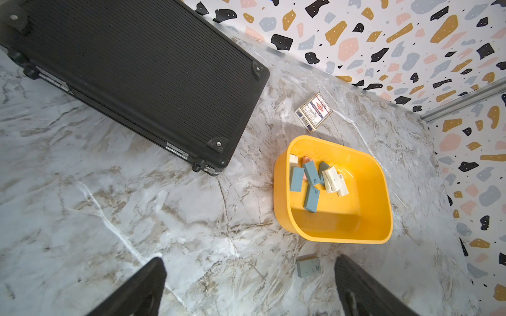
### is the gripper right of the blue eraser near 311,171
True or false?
False

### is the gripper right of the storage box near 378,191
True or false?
False

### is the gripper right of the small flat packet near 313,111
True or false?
False

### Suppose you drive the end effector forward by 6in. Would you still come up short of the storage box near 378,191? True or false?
True

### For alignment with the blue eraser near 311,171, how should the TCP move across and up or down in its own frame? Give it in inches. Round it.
5 right, 3 down

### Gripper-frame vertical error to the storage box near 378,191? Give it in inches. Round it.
5 down

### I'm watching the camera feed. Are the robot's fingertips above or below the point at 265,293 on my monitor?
Above

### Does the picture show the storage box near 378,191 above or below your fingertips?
Above

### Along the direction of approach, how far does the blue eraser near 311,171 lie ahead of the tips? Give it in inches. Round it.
9

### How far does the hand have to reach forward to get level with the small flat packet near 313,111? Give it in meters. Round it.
0.35

